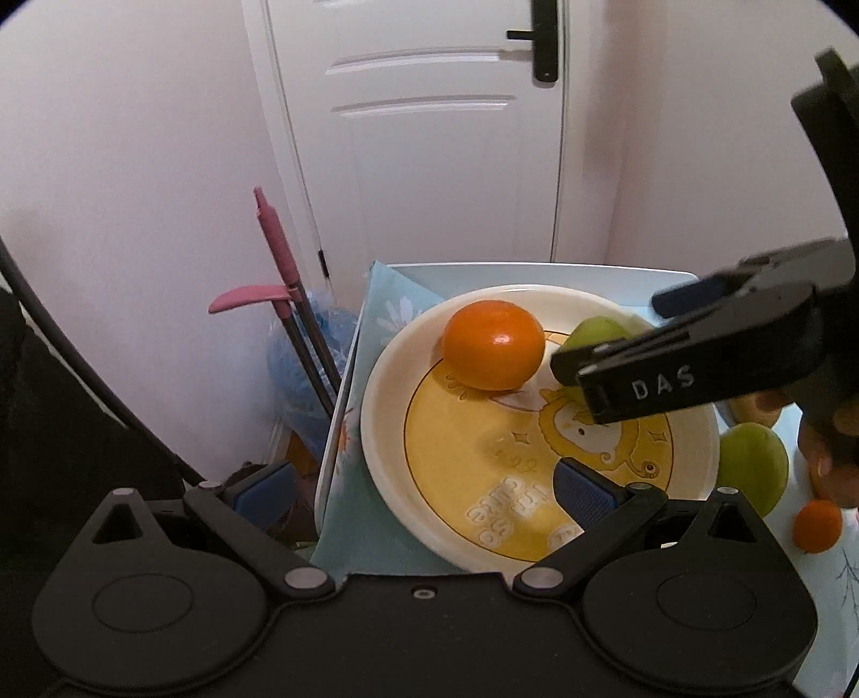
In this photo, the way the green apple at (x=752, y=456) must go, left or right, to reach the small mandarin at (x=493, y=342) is left.
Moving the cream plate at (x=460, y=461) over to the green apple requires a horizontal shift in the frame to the right.
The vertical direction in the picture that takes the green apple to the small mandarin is up.
